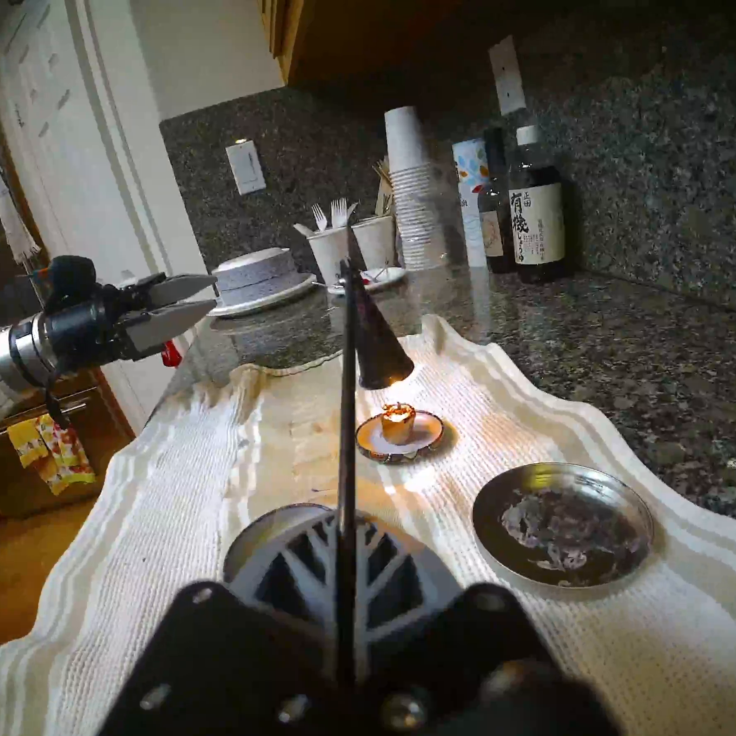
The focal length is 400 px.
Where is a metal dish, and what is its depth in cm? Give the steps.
Location: (555, 525)
Opposite edges: (473, 523), (653, 527)
Apparent size = √((653 - 473)² + (527 - 523)²) = 180 px
Actual size ≈ 8.3 cm
Depth = focal length · actual size / apparent size = 400 · 8.3 / 180 = 18.4 cm
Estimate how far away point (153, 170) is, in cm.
95.0
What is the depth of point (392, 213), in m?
0.924
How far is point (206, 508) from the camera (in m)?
0.268
